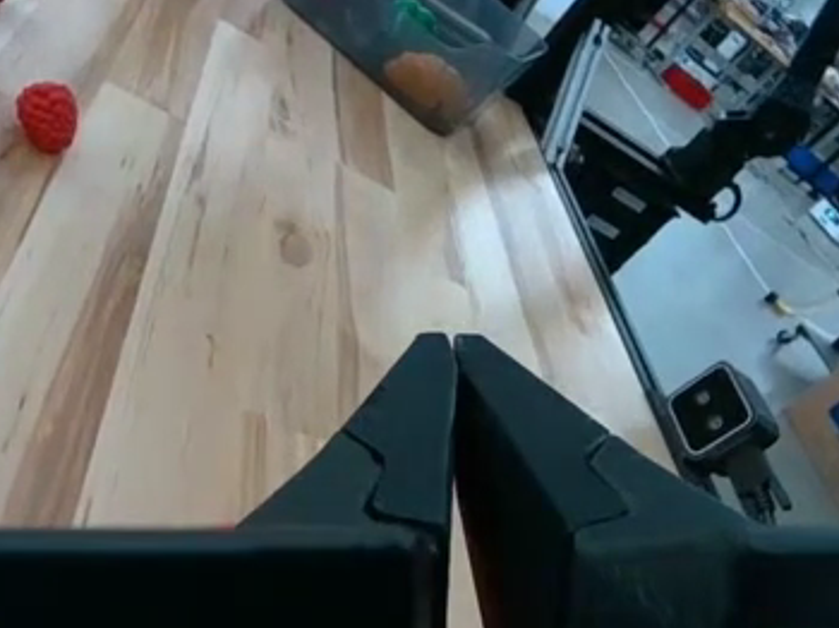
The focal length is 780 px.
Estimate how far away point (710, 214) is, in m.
0.914
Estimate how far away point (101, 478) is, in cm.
22.8
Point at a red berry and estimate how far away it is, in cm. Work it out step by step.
Pixel: (44, 101)
Edge pixels: (47, 82), (47, 152)
Size in the image = 152 − 82 = 70 px
Actual size ≈ 2.8 cm
Depth = focal length × actual size ÷ size in the image = 780 × 2.8 ÷ 70 = 31.2 cm
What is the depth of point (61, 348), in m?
0.252
